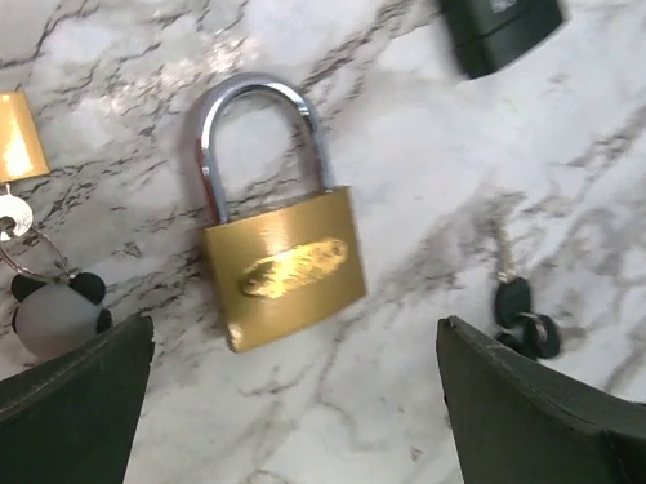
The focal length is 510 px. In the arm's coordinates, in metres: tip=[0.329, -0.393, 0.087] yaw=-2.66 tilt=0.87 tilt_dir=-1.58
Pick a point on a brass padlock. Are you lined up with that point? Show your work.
Brass padlock: pixel (288, 270)
Going straight down, the gripper lands at: (236, 299)
Error right in the picture ≈ 0.021 m
Error up in the picture ≈ 0.009 m
Picture right, in the arm's axes = (cos(yaw), sin(yaw)) = (cos(-2.66), sin(-2.66)) = (-0.886, -0.463)
Picture up, in the arm's axes = (-sin(yaw), cos(yaw)) = (0.463, -0.886)
Move = error right · picture right + error up · picture up = 0.021 · (-0.886, -0.463) + 0.009 · (0.463, -0.886) = (-0.014, -0.018) m
Target = tip + move = (0.329, -0.393) + (-0.014, -0.018) = (0.315, -0.411) m
Distance to move = √((-0.014)² + (-0.018)²) = 0.023 m
Lined up (within 0.02 m)? 0.023 ≥ 0.02, so no
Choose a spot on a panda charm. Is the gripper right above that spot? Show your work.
Panda charm: pixel (61, 315)
Going straight down, the gripper lands at: (236, 299)
Error right in the picture ≈ -0.060 m
Error up in the picture ≈ 0.001 m
Picture right, in the arm's axes = (cos(yaw), sin(yaw)) = (cos(-2.66), sin(-2.66)) = (-0.886, -0.463)
Picture up, in the arm's axes = (-sin(yaw), cos(yaw)) = (0.463, -0.886)
Move = error right · picture right + error up · picture up = -0.060 · (-0.886, -0.463) + 0.001 · (0.463, -0.886) = (0.054, 0.027) m
Target = tip + move = (0.329, -0.393) + (0.054, 0.027) = (0.383, -0.366) m
Distance to move = √(0.054² + 0.027²) = 0.060 m
Lined up (within 0.02 m)? 0.060 ≥ 0.02, so no
